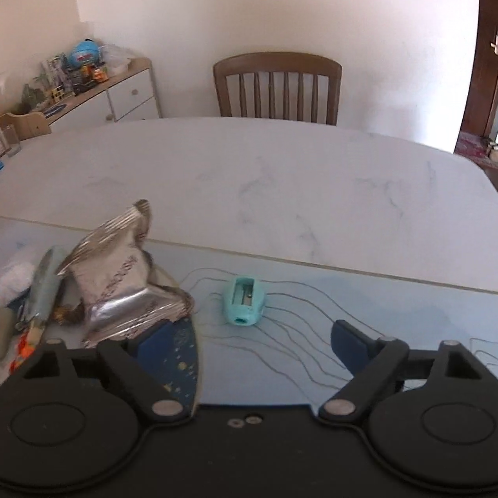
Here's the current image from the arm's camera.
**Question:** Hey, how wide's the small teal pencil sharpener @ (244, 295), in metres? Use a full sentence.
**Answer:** Width-wise, the small teal pencil sharpener @ (244, 295) comes in at 0.028 m.

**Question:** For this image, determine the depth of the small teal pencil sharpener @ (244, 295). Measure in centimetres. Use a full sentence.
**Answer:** From the lens, the small teal pencil sharpener @ (244, 295) is about 19.8 cm away.

